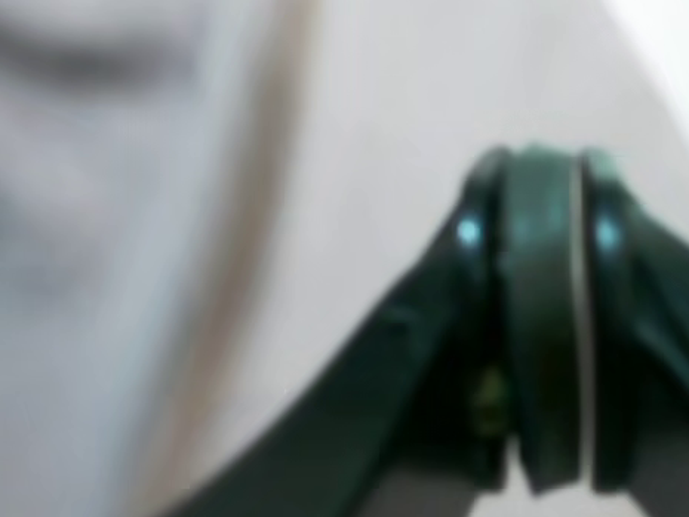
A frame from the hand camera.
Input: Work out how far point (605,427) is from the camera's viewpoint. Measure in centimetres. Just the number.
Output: 9.3
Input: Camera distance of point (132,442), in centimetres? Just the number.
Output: 21.1
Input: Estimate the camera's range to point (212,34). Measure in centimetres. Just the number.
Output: 22.5
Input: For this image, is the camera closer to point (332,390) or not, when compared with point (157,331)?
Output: yes
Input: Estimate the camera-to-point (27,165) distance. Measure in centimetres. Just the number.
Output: 23.1
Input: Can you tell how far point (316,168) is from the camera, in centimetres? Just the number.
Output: 21.1
